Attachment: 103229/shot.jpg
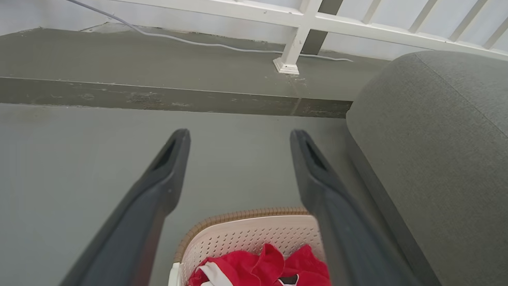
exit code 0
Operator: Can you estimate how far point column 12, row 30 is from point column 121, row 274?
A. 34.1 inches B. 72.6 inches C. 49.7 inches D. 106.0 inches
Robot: A
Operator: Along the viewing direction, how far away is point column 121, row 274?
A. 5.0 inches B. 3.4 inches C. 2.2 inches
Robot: C
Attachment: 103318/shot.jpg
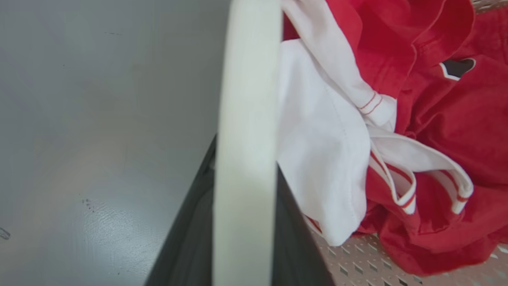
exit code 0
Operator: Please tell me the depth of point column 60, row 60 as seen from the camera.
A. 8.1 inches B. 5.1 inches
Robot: A
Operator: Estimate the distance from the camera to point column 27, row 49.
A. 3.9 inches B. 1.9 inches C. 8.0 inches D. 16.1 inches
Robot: C
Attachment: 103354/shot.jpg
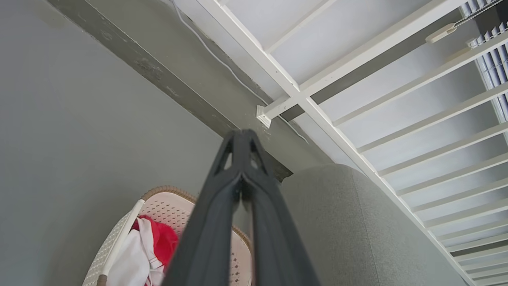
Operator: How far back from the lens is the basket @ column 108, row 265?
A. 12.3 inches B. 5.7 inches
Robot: A
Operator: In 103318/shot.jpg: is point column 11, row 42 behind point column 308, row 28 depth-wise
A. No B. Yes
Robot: B
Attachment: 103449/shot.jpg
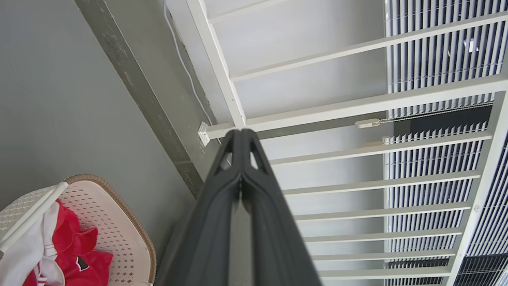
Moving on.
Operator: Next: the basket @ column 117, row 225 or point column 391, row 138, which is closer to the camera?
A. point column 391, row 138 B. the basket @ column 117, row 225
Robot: B
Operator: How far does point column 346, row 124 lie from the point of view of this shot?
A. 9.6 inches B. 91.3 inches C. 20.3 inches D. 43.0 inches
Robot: D
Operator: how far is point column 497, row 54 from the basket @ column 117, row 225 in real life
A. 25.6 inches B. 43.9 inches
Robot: B
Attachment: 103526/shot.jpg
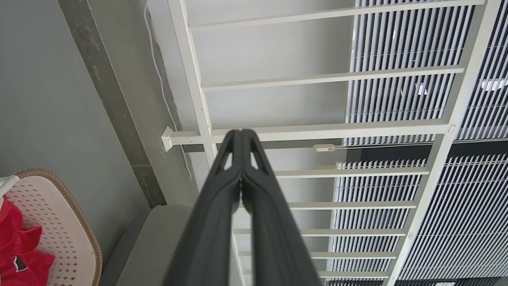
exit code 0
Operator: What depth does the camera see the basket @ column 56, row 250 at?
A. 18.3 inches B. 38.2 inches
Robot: A
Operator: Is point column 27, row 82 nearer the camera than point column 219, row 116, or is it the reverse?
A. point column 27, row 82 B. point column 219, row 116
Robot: A
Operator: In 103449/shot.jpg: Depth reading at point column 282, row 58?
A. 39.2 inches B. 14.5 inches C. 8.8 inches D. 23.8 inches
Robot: A
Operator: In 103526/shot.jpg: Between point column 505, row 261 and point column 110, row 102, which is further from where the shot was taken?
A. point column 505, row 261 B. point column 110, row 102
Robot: A
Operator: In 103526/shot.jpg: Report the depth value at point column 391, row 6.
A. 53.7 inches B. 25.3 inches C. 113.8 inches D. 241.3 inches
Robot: B
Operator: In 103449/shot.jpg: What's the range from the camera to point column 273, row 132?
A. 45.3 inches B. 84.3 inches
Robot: A
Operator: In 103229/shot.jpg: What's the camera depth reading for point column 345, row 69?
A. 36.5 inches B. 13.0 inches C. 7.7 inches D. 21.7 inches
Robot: A
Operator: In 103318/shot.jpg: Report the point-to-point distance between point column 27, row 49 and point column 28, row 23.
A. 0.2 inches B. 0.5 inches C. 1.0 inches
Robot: C
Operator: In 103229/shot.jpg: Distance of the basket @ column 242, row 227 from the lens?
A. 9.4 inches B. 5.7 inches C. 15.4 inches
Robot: C
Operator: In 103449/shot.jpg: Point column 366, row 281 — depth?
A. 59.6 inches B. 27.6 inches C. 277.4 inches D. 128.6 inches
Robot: A
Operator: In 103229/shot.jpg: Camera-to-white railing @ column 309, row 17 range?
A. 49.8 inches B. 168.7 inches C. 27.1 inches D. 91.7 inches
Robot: C
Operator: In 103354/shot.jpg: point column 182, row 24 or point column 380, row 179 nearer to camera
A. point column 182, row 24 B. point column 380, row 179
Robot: A
